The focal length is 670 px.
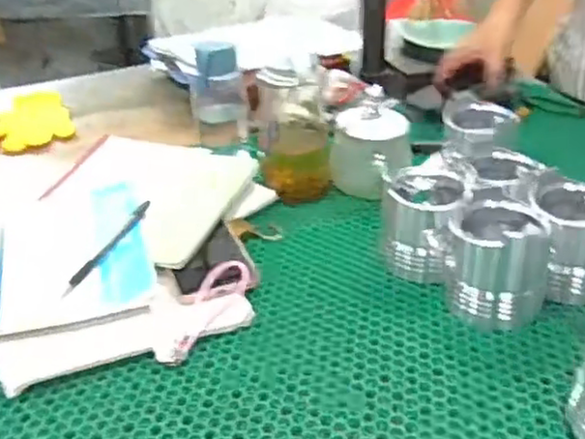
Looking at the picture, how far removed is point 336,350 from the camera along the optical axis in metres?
0.558

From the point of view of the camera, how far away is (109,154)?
815mm

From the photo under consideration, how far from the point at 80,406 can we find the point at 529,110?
0.728 metres

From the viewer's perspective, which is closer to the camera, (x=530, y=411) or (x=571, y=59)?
(x=530, y=411)

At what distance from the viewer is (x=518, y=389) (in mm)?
514

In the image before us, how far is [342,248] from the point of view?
679mm

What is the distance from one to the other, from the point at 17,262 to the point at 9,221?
9.3 centimetres

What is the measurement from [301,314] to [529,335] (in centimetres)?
19.6

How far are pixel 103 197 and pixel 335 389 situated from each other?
0.341 m

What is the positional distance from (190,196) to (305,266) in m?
0.151

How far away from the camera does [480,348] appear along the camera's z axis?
55.6 cm

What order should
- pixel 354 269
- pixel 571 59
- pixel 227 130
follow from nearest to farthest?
pixel 354 269, pixel 227 130, pixel 571 59

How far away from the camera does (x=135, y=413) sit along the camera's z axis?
51.1 centimetres

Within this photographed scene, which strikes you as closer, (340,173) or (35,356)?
(35,356)

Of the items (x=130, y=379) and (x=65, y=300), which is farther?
(x=65, y=300)

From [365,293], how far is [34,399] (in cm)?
29.1

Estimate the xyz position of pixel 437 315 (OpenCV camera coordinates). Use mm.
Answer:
(129, 85, 594)

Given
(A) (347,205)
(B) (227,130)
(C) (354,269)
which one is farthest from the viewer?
(B) (227,130)

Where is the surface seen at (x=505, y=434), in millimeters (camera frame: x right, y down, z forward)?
(152, 154, 477)

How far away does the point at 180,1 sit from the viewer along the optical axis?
240.2 centimetres

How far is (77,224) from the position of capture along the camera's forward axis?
0.682m

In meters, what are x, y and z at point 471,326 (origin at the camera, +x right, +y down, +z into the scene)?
(0.157, 0.094, 0.587)

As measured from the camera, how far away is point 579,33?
3.315 ft
